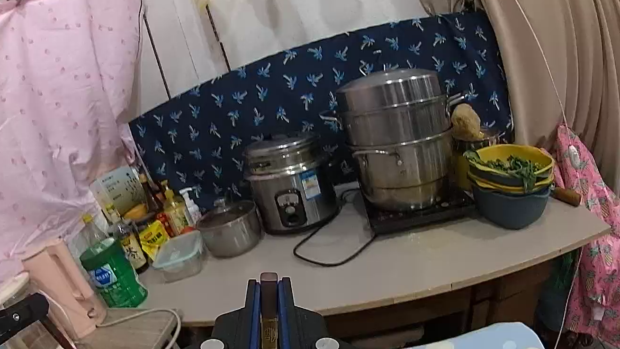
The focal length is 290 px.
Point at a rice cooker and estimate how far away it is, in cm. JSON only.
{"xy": [287, 169], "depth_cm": 76.1}
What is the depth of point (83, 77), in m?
0.790
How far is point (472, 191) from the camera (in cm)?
59.6
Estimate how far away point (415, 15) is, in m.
0.812
